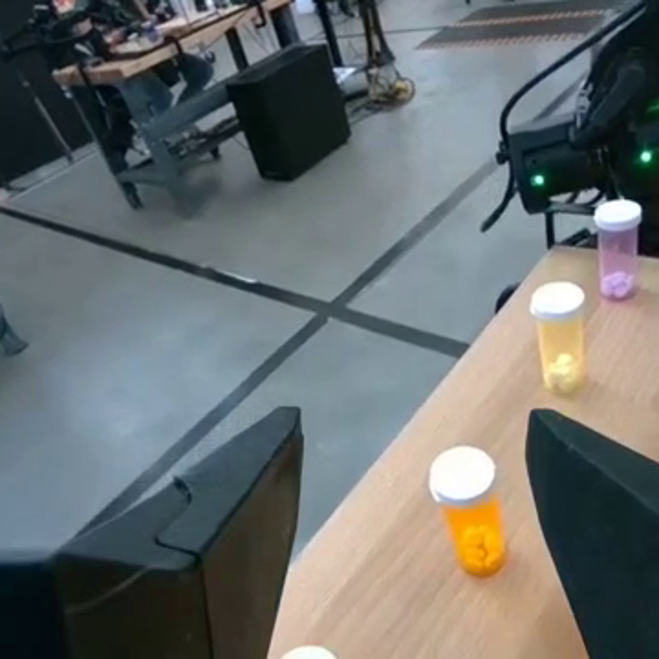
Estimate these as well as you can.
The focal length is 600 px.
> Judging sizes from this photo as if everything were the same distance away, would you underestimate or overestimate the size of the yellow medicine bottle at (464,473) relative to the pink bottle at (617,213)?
overestimate
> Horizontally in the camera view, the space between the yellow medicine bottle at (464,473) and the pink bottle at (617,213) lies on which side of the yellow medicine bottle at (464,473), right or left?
right
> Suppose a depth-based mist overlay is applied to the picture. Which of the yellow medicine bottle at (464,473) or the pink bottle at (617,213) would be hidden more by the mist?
the pink bottle
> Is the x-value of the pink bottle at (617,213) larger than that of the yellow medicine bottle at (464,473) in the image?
yes
